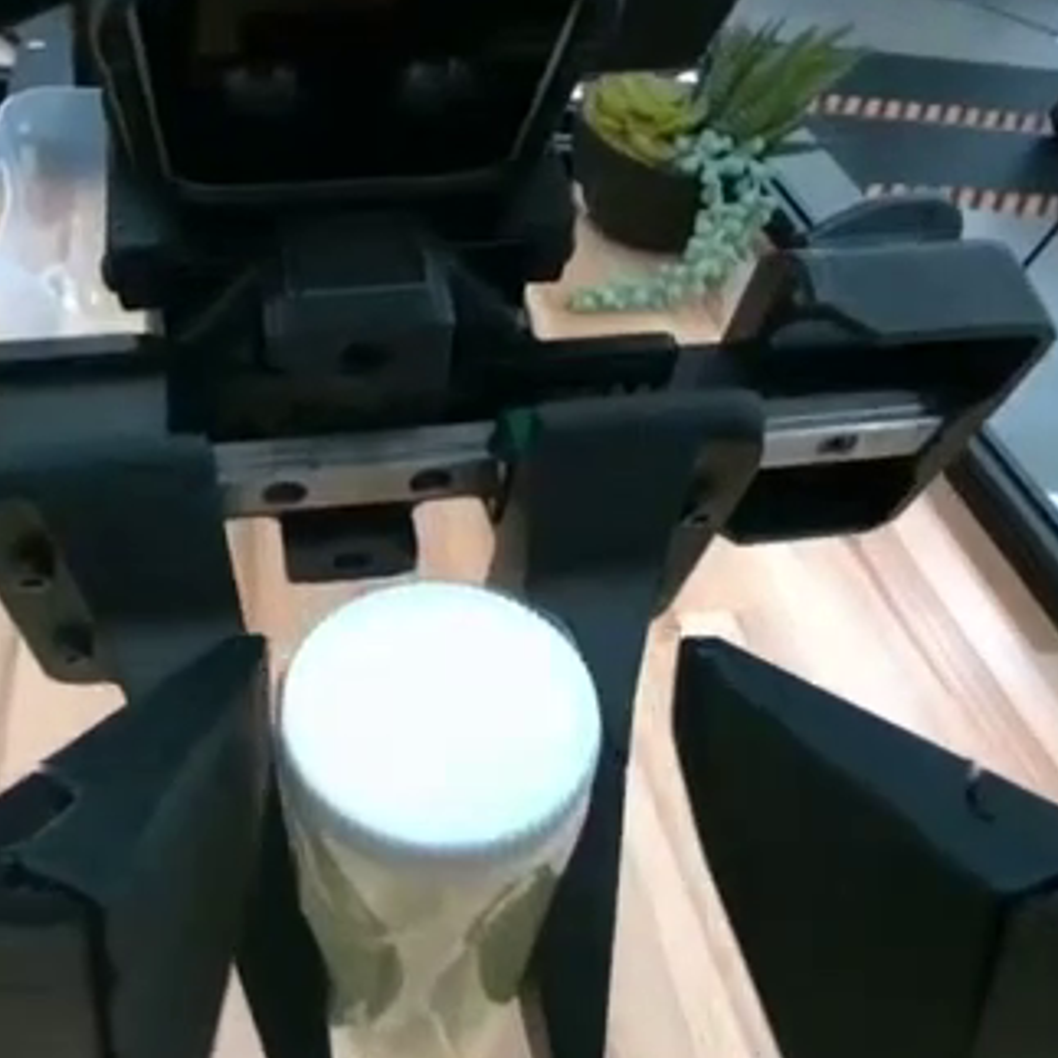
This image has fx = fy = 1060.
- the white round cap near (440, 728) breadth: 1.1 in
